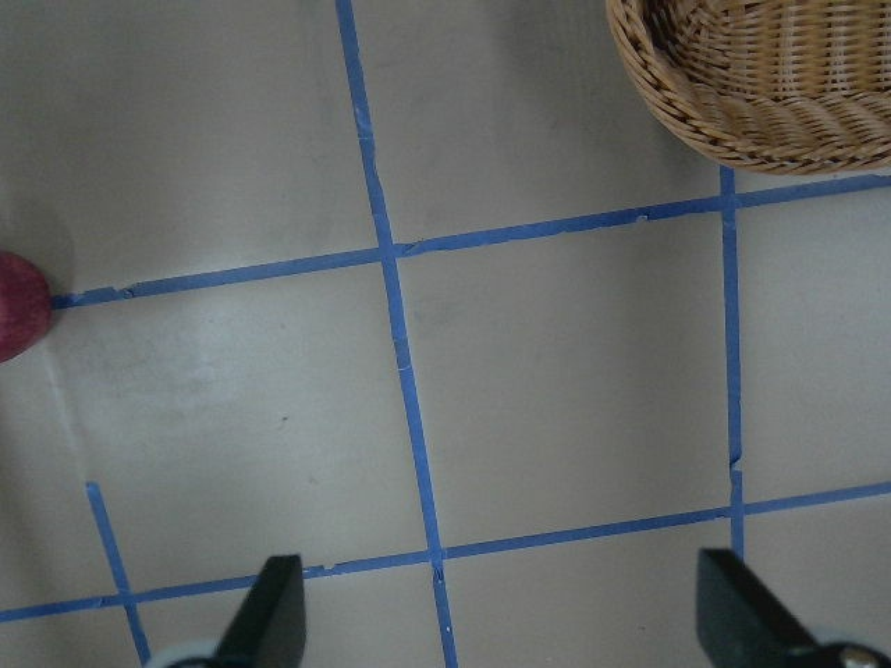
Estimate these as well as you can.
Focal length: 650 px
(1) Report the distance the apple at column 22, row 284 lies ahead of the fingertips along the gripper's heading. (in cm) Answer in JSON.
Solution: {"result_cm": 25.9}
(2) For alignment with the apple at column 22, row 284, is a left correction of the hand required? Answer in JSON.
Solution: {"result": true}
